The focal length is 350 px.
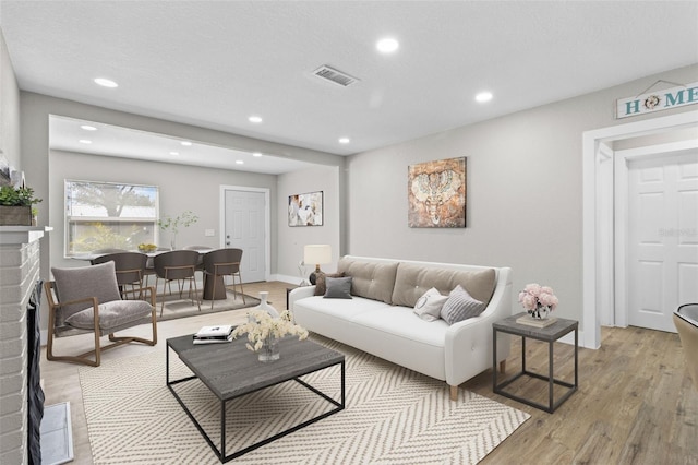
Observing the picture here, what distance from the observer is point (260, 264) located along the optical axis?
7.92 m

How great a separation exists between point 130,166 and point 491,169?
5860 mm

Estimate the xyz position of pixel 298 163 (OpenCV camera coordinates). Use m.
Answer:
(-0.96, -1.31, 6.73)

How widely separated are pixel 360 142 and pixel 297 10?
3.24m

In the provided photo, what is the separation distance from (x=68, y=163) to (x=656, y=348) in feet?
26.4

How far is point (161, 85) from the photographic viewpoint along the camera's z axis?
10.7 feet

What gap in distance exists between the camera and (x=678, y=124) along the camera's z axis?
2.96 meters

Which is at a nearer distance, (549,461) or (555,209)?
(549,461)

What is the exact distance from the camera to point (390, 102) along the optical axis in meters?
3.72

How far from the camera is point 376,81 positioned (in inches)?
126

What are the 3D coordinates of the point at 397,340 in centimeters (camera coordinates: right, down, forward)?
(37, 82, 270)

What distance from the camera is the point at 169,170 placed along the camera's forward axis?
6.61m

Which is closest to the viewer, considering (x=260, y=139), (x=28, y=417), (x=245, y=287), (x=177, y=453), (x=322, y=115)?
(x=28, y=417)

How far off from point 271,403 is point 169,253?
3.39m

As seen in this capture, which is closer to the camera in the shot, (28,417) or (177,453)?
(28,417)

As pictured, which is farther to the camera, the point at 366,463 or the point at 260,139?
the point at 260,139

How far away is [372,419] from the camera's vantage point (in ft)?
7.18

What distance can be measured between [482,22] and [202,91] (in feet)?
8.28

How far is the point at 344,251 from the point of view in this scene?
633 cm

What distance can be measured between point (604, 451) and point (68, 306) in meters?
4.16

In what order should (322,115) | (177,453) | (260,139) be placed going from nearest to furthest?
1. (177,453)
2. (322,115)
3. (260,139)

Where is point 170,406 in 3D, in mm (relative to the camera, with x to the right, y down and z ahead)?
(-1186, 1157, 2361)

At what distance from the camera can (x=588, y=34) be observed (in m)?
2.43
